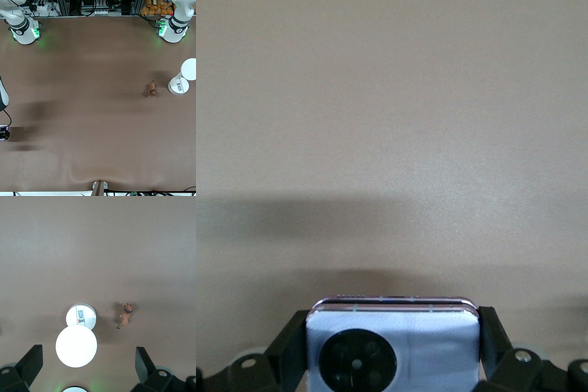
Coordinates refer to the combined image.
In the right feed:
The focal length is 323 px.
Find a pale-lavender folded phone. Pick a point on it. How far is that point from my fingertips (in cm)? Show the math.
Where the fingertips would meet: pixel (395, 318), depth: about 16.4 cm
Pale-lavender folded phone: pixel (390, 350), depth: about 12.8 cm
Ahead = object depth - fingertip depth = 12.8 - 16.4 = -3.6 cm
Right of the fingertips: about 0.0 cm
Down from the fingertips: about 0.0 cm
Total distance = sqrt(ahead^2 + right^2 + down^2) = sqrt((-3.6)^2 + 0.0^2 + 0.0^2) = 3.6 cm
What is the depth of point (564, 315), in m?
0.245
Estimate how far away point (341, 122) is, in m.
0.235
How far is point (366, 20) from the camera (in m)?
0.240
